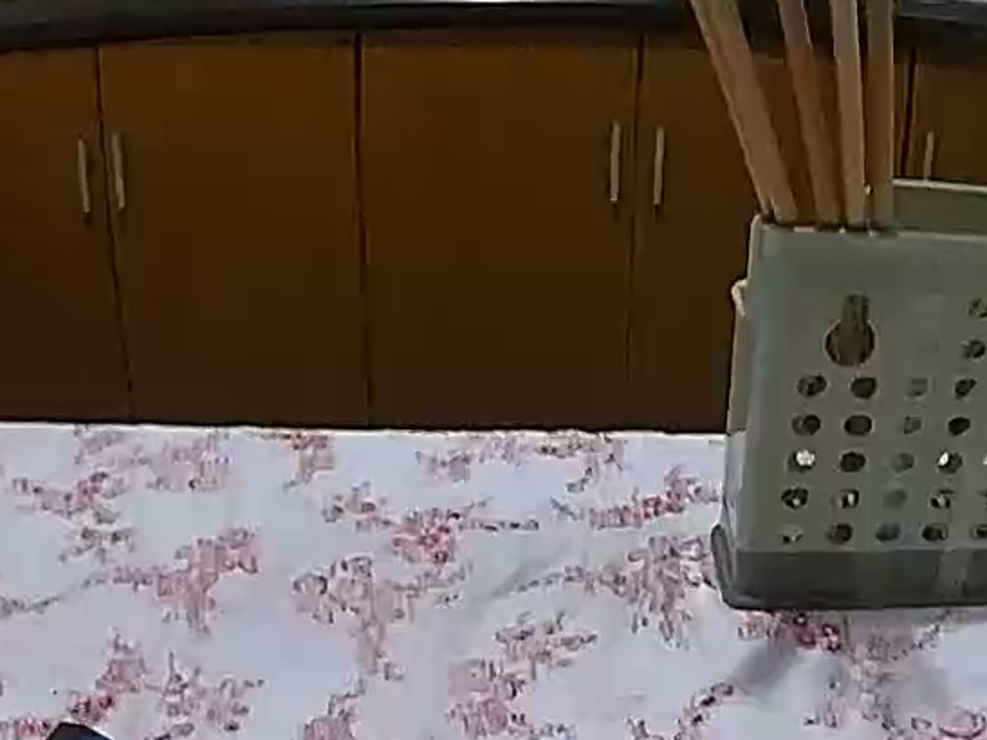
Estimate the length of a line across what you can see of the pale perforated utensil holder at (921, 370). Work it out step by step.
Real size ≈ 15.6 cm
Edges: (904, 605), (947, 185)
Size in the image = √((947 - 904)² + (605 - 185)²) = 422 px
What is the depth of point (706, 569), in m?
0.425
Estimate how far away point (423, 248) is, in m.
1.548
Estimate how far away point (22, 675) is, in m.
0.340
